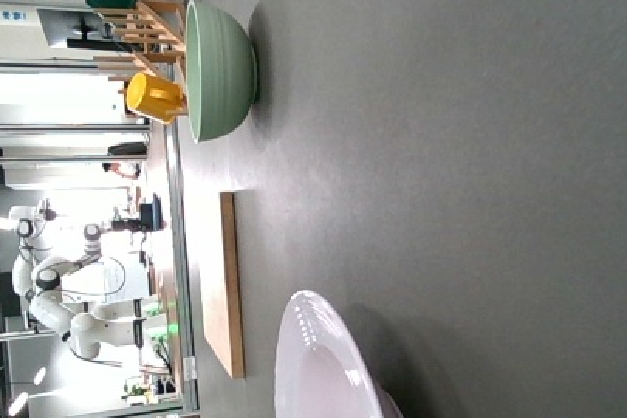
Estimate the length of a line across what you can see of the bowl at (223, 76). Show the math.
True size ≈ 11.2 cm
Edge pixels: (222, 11), (222, 135)
Size in the image = 135 - 11 = 124 px
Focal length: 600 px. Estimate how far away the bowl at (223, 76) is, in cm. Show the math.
Distance = focal length · true size / size in the image = 600 · 11.2 / 124 = 54.2 cm
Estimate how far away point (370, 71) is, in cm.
31.4
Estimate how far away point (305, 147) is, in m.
0.435
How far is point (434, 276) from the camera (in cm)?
26.2
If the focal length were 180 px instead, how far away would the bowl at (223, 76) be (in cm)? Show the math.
Distance = focal length · true size / size in the image = 180 · 11.2 / 124 = 16.3 cm
